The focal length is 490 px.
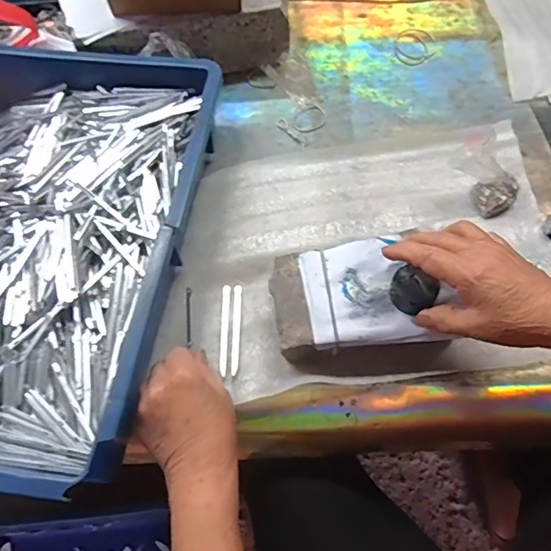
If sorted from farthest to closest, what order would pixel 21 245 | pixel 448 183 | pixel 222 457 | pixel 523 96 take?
pixel 523 96
pixel 448 183
pixel 21 245
pixel 222 457

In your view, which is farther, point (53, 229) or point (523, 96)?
point (523, 96)

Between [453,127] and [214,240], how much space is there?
30.0cm

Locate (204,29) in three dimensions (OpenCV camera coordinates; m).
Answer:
(-0.079, -0.277, 0.553)

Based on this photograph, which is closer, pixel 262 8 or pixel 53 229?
pixel 53 229

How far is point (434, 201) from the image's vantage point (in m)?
0.500

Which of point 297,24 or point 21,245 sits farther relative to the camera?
point 297,24

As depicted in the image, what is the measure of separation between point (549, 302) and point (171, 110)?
0.403 meters

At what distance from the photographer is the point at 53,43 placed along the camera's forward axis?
630mm

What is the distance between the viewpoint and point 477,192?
499mm

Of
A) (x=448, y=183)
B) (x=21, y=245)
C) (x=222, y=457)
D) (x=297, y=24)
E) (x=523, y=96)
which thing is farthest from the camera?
(x=297, y=24)

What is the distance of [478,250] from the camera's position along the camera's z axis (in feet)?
1.172

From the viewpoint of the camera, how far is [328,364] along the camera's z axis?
17.13 inches

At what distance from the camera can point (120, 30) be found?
540 mm

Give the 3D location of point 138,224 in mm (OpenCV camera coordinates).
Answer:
(-131, -49, 469)

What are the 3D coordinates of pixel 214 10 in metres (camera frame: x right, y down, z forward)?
(-0.067, -0.292, 0.541)

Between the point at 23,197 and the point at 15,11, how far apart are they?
10.52 inches

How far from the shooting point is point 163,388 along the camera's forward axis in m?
0.356

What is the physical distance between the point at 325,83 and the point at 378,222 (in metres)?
0.210

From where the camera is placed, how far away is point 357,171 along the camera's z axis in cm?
51.9

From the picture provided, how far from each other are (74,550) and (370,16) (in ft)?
2.535

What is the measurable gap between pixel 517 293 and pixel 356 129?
295mm

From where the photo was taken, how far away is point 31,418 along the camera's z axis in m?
0.389
